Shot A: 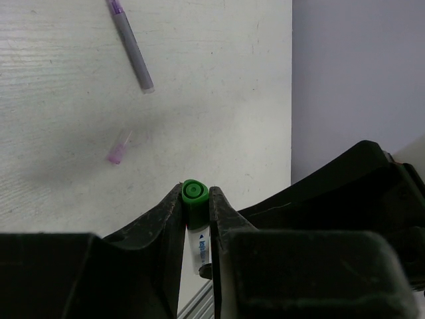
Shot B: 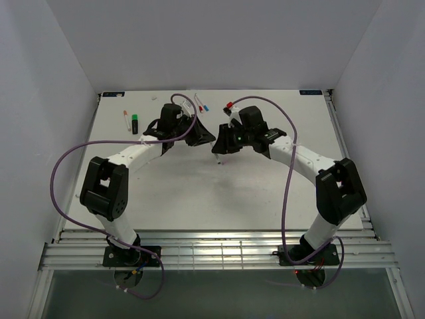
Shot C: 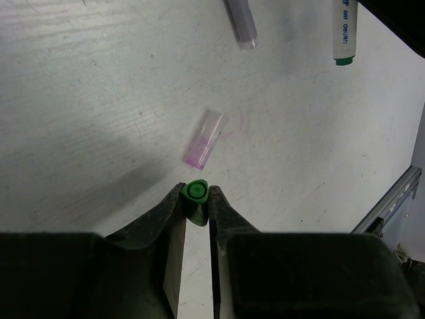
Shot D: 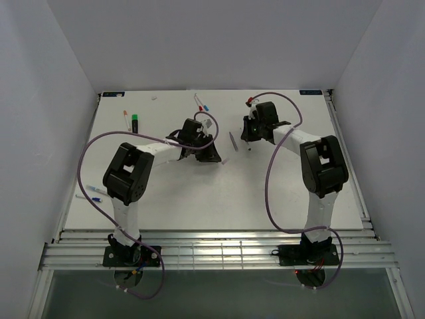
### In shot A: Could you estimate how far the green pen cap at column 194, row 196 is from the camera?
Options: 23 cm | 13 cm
13 cm

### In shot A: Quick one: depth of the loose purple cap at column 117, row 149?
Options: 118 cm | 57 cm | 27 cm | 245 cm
27 cm

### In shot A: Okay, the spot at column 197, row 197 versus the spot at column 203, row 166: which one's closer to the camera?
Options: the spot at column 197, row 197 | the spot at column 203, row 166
the spot at column 197, row 197

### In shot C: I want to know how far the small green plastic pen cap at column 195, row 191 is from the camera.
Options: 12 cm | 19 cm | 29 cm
12 cm

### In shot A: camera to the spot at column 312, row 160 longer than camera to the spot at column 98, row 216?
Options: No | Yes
Yes

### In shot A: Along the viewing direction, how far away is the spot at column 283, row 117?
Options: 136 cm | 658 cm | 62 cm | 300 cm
62 cm

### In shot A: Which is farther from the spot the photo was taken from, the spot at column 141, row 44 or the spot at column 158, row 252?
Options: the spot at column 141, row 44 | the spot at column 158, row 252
the spot at column 141, row 44

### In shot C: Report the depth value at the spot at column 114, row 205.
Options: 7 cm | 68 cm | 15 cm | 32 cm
15 cm

